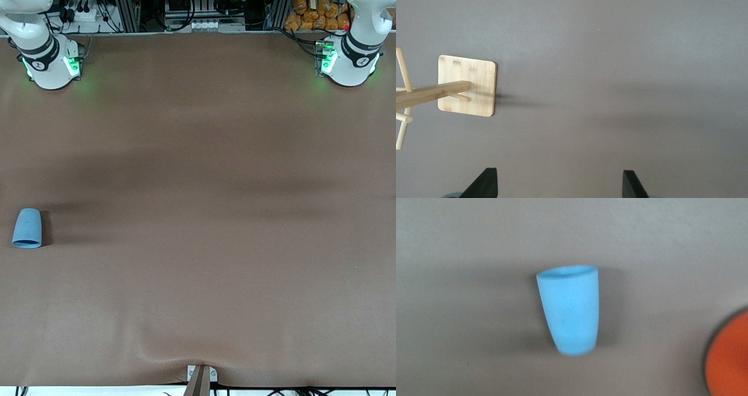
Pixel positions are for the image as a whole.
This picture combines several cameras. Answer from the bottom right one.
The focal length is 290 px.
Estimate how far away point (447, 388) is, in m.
0.459
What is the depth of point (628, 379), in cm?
44.6
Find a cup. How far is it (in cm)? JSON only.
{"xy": [570, 308], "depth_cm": 34.7}
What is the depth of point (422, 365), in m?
0.448
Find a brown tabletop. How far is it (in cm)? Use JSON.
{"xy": [445, 223], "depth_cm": 38.5}
